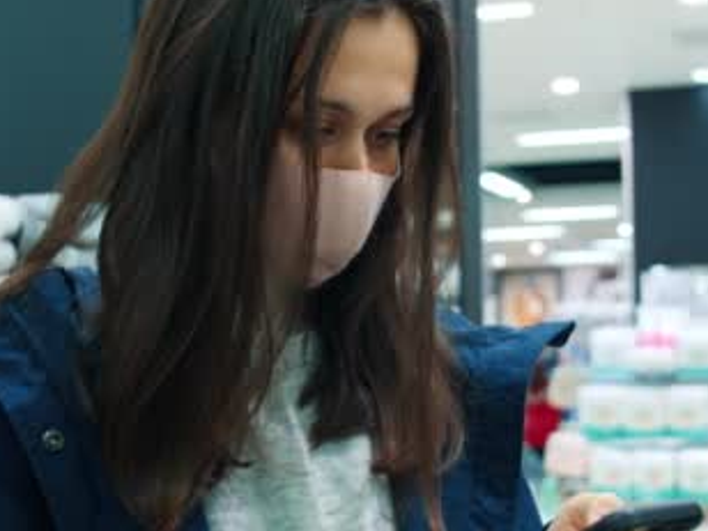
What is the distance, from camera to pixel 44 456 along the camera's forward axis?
0.96 m

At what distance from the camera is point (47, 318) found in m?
1.01

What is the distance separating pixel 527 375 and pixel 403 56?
12.7 inches

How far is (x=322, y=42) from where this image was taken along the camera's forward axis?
982 mm

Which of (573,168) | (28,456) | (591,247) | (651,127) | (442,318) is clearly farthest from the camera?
(591,247)

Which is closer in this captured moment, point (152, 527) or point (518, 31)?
point (152, 527)

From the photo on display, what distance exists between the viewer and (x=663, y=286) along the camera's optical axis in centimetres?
682

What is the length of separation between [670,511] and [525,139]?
40.0ft

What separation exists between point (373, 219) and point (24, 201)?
92 centimetres

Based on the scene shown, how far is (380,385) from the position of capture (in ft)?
3.72

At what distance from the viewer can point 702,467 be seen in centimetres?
549

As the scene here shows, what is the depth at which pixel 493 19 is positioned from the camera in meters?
8.05

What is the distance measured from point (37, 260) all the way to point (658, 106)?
384 inches

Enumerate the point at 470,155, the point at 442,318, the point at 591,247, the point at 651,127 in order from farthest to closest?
the point at 591,247 > the point at 651,127 > the point at 470,155 > the point at 442,318

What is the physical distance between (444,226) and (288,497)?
308 millimetres

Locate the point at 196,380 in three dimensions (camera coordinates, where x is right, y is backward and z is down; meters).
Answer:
(-0.13, -1.01, 0.09)

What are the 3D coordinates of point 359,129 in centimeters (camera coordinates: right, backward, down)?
(0, -103, -11)

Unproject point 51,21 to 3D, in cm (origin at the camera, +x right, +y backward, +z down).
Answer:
(-47, -197, -38)

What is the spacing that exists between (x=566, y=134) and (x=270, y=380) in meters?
11.8

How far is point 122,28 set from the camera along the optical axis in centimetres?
194

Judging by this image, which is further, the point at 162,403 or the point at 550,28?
the point at 550,28

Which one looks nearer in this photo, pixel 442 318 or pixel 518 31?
pixel 442 318

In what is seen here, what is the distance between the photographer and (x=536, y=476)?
749 cm
